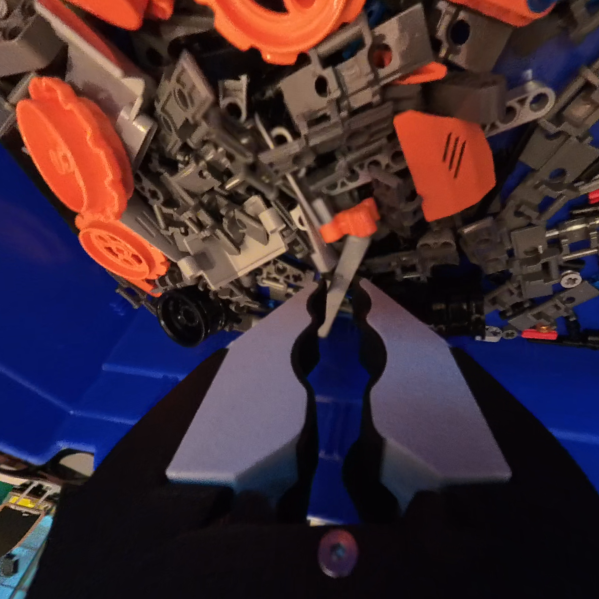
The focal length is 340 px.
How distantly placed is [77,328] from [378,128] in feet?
0.57

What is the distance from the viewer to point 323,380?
172mm

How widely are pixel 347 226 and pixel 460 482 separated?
0.282 ft

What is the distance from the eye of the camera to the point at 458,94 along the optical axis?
0.09m

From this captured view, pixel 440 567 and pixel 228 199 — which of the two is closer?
pixel 440 567

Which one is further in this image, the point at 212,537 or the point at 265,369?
the point at 265,369

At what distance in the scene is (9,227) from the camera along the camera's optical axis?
0.15 meters

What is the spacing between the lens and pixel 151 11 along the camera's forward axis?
3.69 inches

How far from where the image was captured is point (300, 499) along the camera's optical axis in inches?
5.42

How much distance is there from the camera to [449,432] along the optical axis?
6.6cm

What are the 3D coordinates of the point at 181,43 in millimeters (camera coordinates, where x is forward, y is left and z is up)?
(102, 31, 69)

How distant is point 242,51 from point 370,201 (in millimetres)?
54

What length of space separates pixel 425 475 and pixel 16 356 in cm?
17.9

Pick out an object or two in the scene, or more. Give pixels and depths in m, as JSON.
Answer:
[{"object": "small black wheel", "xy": [186, 317], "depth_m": 0.185}, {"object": "small orange connector", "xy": [350, 221], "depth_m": 0.117}, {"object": "deep blue plastic bin", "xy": [14, 306], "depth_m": 0.161}]

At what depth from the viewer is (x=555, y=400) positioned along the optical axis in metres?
0.14

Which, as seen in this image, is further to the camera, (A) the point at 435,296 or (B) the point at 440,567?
(A) the point at 435,296

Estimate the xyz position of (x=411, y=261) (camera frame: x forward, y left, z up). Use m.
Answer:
(0.137, -0.047, 0.015)

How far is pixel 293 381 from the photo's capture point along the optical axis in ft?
0.27
